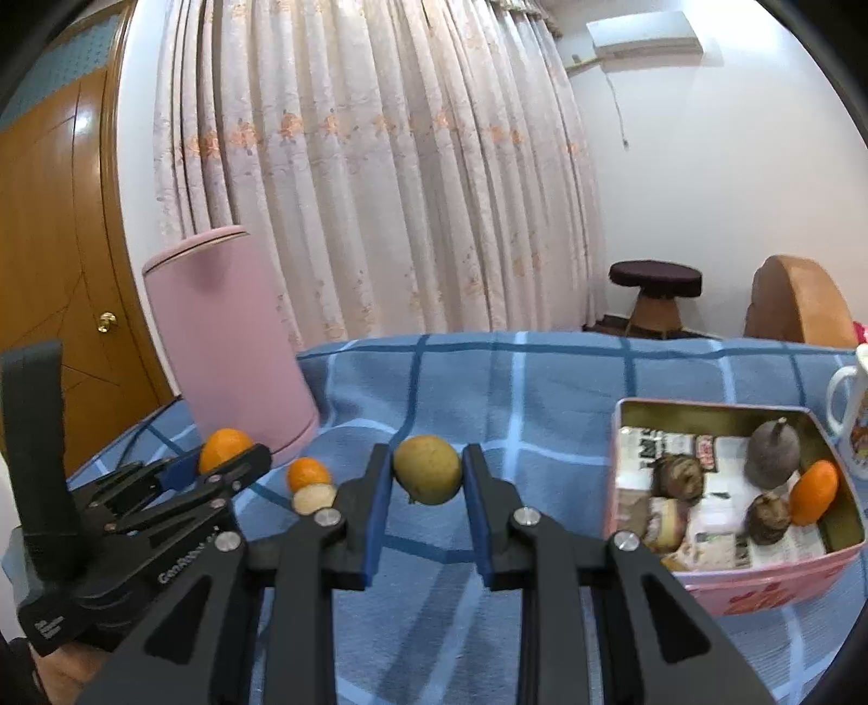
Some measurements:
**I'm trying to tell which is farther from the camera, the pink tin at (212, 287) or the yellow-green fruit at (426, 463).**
pink tin

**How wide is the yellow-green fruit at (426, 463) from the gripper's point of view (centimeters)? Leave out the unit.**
2.2

